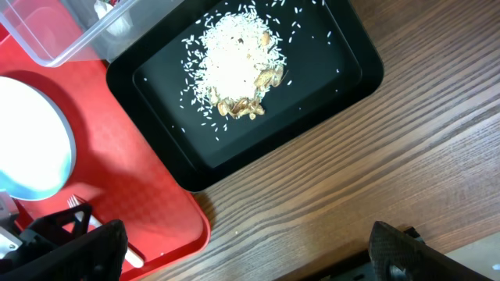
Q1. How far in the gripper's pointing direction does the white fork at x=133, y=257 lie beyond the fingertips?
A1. 0.22 meters

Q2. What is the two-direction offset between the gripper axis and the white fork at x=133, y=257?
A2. left: 0.19 meters, down: 0.27 meters

